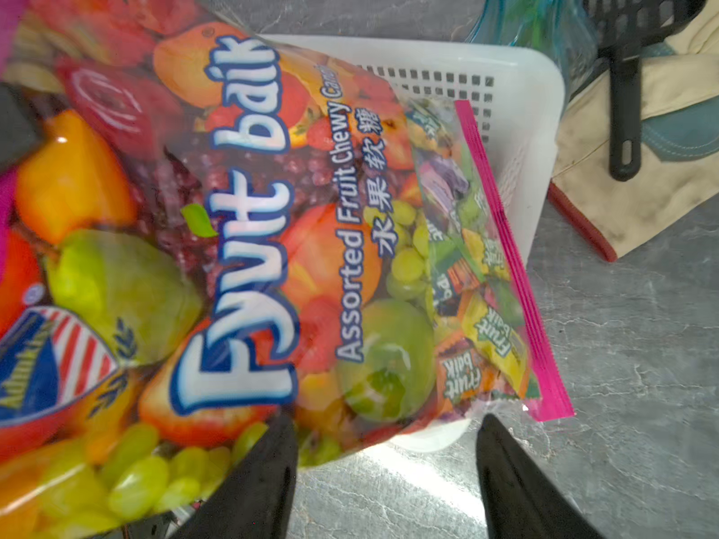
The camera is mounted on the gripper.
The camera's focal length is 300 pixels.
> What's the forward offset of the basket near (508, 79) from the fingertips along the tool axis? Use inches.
7.0
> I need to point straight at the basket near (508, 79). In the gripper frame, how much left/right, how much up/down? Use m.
right 0.085; up 0.101
